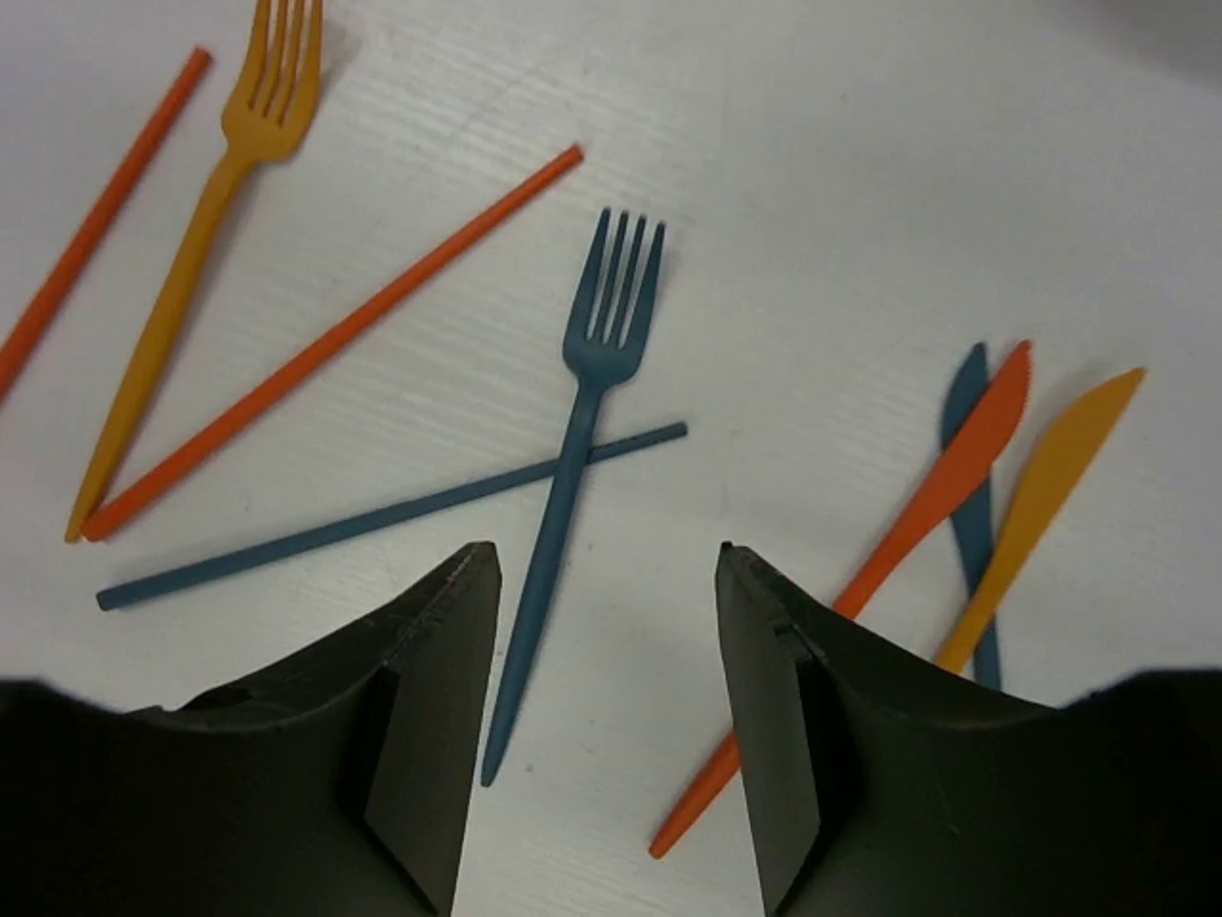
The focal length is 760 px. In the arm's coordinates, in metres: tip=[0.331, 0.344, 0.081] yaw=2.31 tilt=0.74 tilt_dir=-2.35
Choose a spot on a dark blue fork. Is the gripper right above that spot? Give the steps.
Dark blue fork: pixel (608, 325)
Going straight down, the gripper lands at: (620, 497)
Gap right in the image ~ -0.003 m
Gap up in the image ~ 0.050 m
Image right, in the arm's axes = (cos(yaw), sin(yaw)) = (cos(2.31), sin(2.31)) = (-0.674, 0.739)
Image up, in the arm's axes = (-sin(yaw), cos(yaw)) = (-0.739, -0.674)
Move = gap right * image right + gap up * image up = -0.003 * (-0.674, 0.739) + 0.050 * (-0.739, -0.674) = (-0.035, -0.036) m
Goal = tip + move = (0.331, 0.344) + (-0.035, -0.036) = (0.296, 0.308) m
Length of the move = sqrt((-0.035)**2 + (-0.036)**2) = 0.050 m
Lined up (within 0.02 m)? 0.050 >= 0.02, so no
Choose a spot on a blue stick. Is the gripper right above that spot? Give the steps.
Blue stick: pixel (333, 533)
Going straight down, the gripper lands at: (620, 497)
Gap right in the image ~ -0.087 m
Gap up in the image ~ -0.011 m
Image right, in the arm's axes = (cos(yaw), sin(yaw)) = (cos(2.31), sin(2.31)) = (-0.674, 0.739)
Image up, in the arm's axes = (-sin(yaw), cos(yaw)) = (-0.739, -0.674)
Move = gap right * image right + gap up * image up = -0.087 * (-0.674, 0.739) + (-0.011) * (-0.739, -0.674) = (0.067, -0.057) m
Goal = tip + move = (0.331, 0.344) + (0.067, -0.057) = (0.398, 0.287) m
Length of the move = sqrt(0.067**2 + (-0.057)**2) = 0.088 m
Lined up (within 0.02 m)? 0.088 >= 0.02, so no
